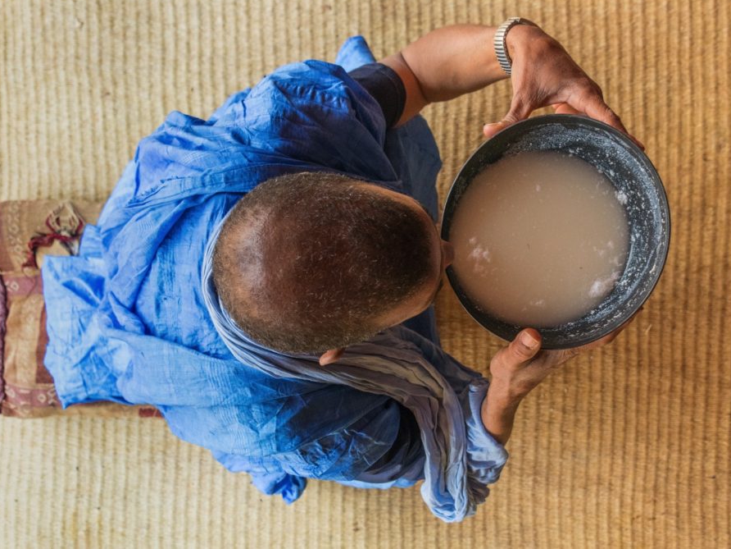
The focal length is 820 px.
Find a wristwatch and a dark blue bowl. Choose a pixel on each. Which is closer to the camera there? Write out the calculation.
Wristwatch: pixel (502, 43), depth ≈ 101.7 cm
Dark blue bowl: pixel (636, 208), depth ≈ 86.1 cm
Compare the depths: 86.1 < 101.7
Closer: dark blue bowl
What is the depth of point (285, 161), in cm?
86.9
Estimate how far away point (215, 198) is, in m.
0.866
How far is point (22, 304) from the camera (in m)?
1.311
